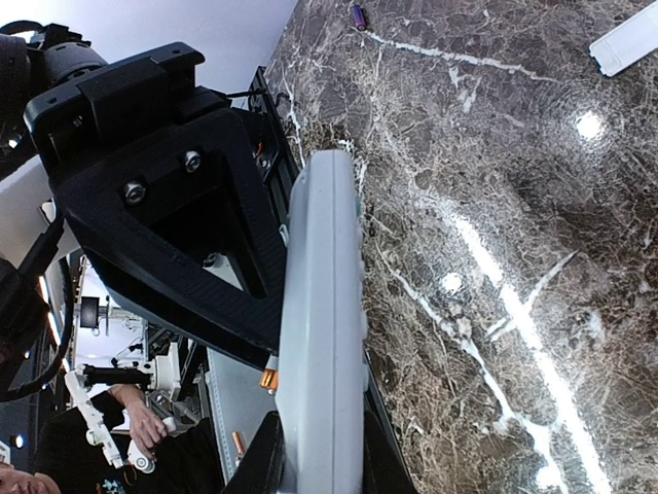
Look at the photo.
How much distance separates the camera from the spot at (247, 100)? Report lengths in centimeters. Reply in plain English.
In this image, the depth of the spot at (247, 100) is roughly 67.8 cm.
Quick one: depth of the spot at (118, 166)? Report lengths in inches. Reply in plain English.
The camera is separated from the spot at (118, 166) by 3.6 in.
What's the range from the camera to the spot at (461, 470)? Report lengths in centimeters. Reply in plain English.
From the lens, the spot at (461, 470) is about 18.3 cm away.
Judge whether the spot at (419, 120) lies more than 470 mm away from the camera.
no
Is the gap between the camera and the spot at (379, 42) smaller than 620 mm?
yes
